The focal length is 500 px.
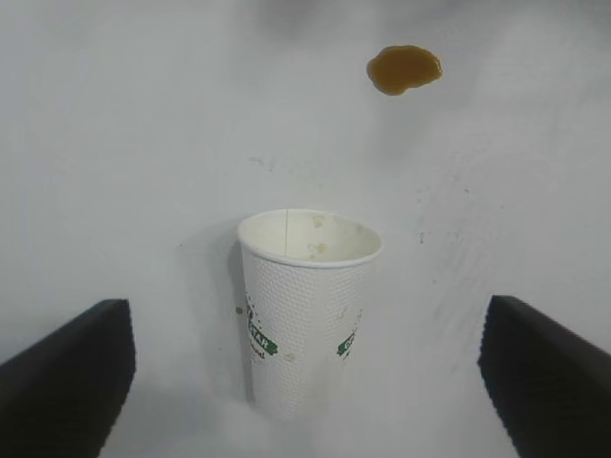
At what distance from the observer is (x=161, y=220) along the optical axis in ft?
1.14

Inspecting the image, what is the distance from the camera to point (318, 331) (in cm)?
27.7

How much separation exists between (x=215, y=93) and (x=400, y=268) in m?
0.16

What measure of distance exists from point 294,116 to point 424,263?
0.412 ft

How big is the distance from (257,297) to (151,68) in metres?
0.16

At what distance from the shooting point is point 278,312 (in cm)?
27.3

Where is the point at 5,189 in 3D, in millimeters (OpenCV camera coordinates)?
(-211, -28, 361)

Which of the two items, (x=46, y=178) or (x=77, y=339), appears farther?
(x=46, y=178)

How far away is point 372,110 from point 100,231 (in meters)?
0.20

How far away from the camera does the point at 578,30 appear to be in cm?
28.2

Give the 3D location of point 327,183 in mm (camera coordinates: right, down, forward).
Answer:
(14, -30, 323)

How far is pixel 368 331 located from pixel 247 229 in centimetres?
12.5

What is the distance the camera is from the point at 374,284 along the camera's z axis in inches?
13.49

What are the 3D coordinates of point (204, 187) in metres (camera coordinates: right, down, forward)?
(-0.067, -0.027, 0.337)

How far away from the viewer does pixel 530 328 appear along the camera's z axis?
0.10m

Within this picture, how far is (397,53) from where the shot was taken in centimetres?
29.8

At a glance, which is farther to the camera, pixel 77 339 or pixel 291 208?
pixel 291 208

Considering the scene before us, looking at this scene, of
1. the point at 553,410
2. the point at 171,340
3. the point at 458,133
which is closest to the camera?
the point at 553,410

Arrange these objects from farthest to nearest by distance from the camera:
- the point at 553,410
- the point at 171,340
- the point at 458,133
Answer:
the point at 171,340
the point at 458,133
the point at 553,410

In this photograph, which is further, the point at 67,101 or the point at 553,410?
the point at 67,101

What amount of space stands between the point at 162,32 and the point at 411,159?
17.5 cm

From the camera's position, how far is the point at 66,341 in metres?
0.10

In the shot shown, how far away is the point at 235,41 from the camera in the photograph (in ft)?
1.02
